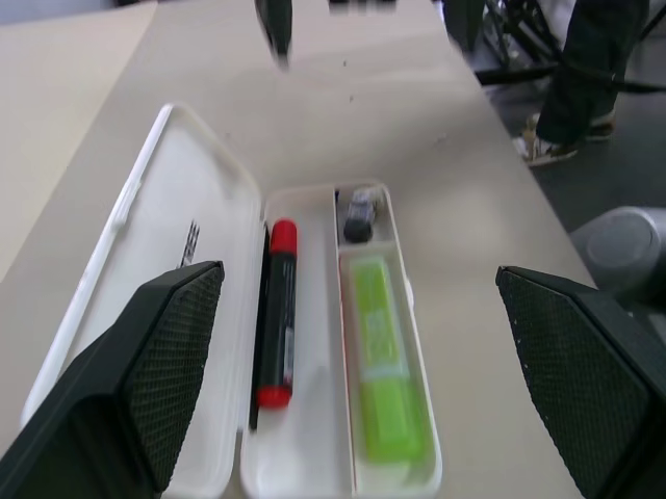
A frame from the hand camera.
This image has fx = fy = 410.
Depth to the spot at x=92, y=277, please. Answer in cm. Roughly 13.9 cm.
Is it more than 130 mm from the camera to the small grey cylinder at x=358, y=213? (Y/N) Y.
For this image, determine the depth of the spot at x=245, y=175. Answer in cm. Roughly 27.6 cm.
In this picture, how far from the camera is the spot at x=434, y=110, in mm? Roughly 353 mm.
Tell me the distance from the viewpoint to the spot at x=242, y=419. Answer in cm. Roughly 18.9 cm.
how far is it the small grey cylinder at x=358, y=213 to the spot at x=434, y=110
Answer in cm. Roughly 14.7 cm.
